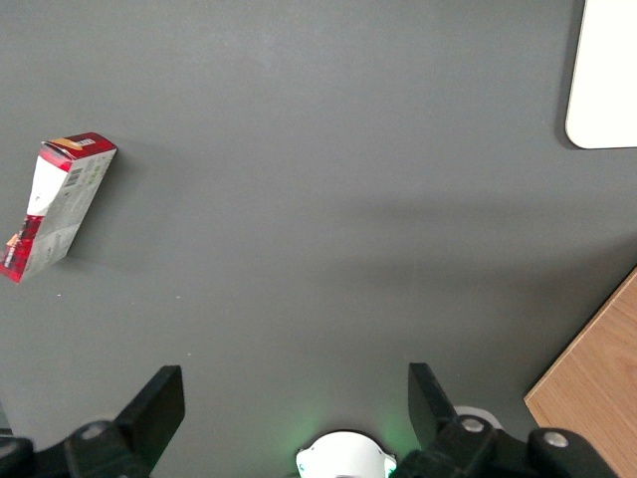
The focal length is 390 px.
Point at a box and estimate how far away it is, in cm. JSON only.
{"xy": [72, 164], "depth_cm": 46.9}
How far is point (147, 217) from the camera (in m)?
0.587
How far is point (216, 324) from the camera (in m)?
0.645
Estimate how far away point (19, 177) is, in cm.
57.6
